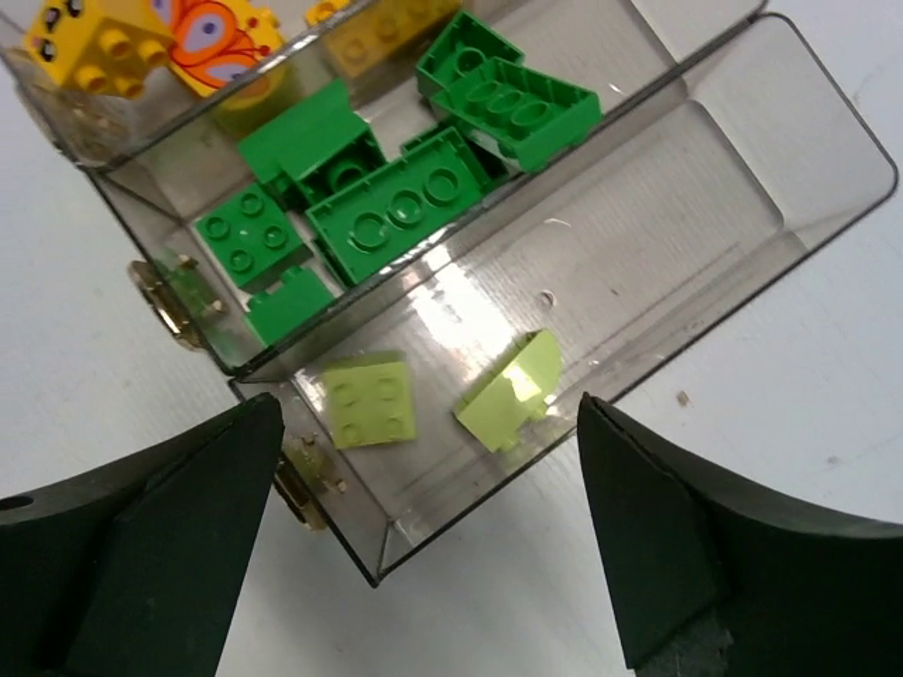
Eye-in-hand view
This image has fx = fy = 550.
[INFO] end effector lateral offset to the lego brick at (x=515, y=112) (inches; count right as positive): 1.1
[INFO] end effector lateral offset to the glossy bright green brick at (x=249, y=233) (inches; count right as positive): -2.9
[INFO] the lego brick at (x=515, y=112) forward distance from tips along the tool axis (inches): 3.7
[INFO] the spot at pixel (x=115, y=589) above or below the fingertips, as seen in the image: below
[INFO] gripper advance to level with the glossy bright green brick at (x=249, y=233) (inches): 3.5
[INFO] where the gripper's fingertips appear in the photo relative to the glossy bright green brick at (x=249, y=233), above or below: below
